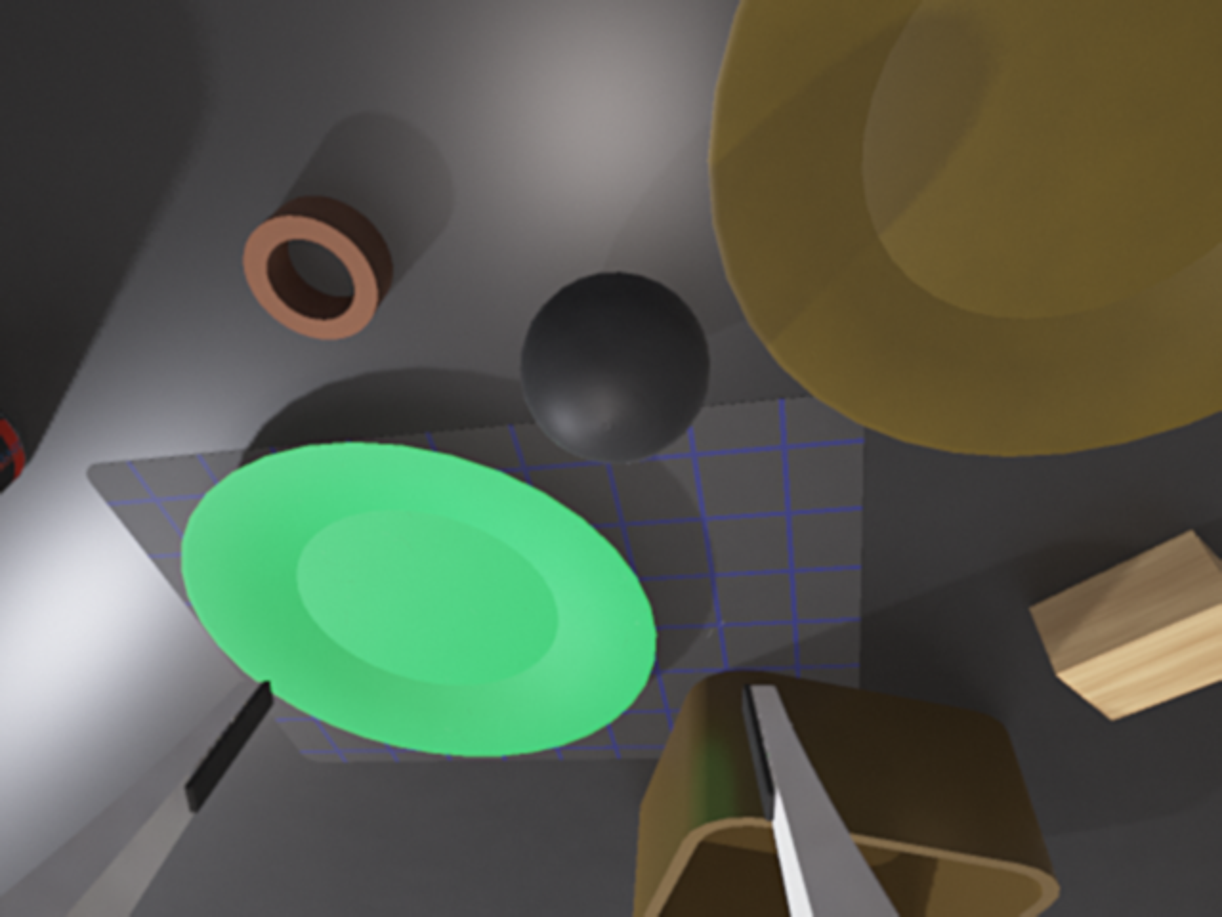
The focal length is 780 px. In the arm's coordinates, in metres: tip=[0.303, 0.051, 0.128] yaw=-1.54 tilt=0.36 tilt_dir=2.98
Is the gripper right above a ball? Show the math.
Ball: at (615, 367)
Spot straight below the gripper: (583, 352)
Gap right in the picture ≈ 0.010 m
Gap up in the picture ≈ -0.003 m
Picture right, in the arm's axes = (cos(yaw), sin(yaw)) = (cos(-1.54), sin(-1.54)) = (0.031, -1.000)
Picture up, in the arm's axes = (-sin(yaw), cos(yaw)) = (1.000, 0.031)
Move = gap right × picture right + gap up × picture up = 0.010 × (0.031, -1.000) + (-0.003) × (1.000, 0.031) = (-0.003, -0.010) m
Goal = tip + move = (0.303, 0.051) + (-0.003, -0.010) = (0.300, 0.041) m
Distance to move = √((-0.003)² + (-0.010)²) = 0.010 m
Lined up (within 0.02 m)? 0.010 < 0.02, so yes
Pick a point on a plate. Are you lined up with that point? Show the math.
Plate: at (980, 213)
Spot straight below the gripper: (583, 352)
Gap right in the picture ≈ 0.126 m
Gap up in the picture ≈ 0.025 m
Picture right, in the arm's axes = (cos(yaw), sin(yaw)) = (cos(-1.54), sin(-1.54)) = (0.031, -1.000)
Picture up, in the arm's axes = (-sin(yaw), cos(yaw)) = (1.000, 0.031)
Move = gap right × picture right + gap up × picture up = 0.126 × (0.031, -1.000) + 0.025 × (1.000, 0.031) = (0.029, -0.125) m
Goal = tip + move = (0.303, 0.051) + (0.029, -0.125) = (0.332, -0.074) m
Distance to move = √(0.029² + (-0.125)²) = 0.128 m
Lined up (within 0.02 m)? 0.128 ≥ 0.02, so no
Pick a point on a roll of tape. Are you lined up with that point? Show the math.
Roll of tape: at (294, 291)
Spot straight below the gripper: (583, 352)
Gap right in the picture ≈ -0.116 m
Gap up in the picture ≈ -0.007 m, after correcting for the viewing angle (in raw pixels, the point is above the landing spot)
Picture right, in the arm's axes = (cos(yaw), sin(yaw)) = (cos(-1.54), sin(-1.54)) = (0.031, -1.000)
Picture up, in the arm's axes = (-sin(yaw), cos(yaw)) = (1.000, 0.031)
Move = gap right × picture right + gap up × picture up = -0.116 × (0.031, -1.000) + (-0.007) × (1.000, 0.031) = (-0.011, 0.116) m
Goal = tip + move = (0.303, 0.051) + (-0.011, 0.116) = (0.292, 0.167) m
Distance to move = √((-0.011)² + 0.116²) = 0.117 m
Lined up (within 0.02 m)? 0.117 ≥ 0.02, so no
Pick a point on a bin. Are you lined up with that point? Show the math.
Bin: at (873, 784)
Spot straight below the gripper: (583, 352)
Gap right in the picture ≈ 0.134 m
Gap up in the picture ≈ -0.245 m
Picture right, in the arm's axes = (cos(yaw), sin(yaw)) = (cos(-1.54), sin(-1.54)) = (0.031, -1.000)
Picture up, in the arm's axes = (-sin(yaw), cos(yaw)) = (1.000, 0.031)
Move = gap right × picture right + gap up × picture up = 0.134 × (0.031, -1.000) + (-0.245) × (1.000, 0.031) = (-0.241, -0.142) m
Goal = tip + move = (0.303, 0.051) + (-0.241, -0.142) = (0.062, -0.091) m
Distance to move = √((-0.241)² + (-0.142)²) = 0.280 m
Lined up (within 0.02 m)? 0.280 ≥ 0.02, so no
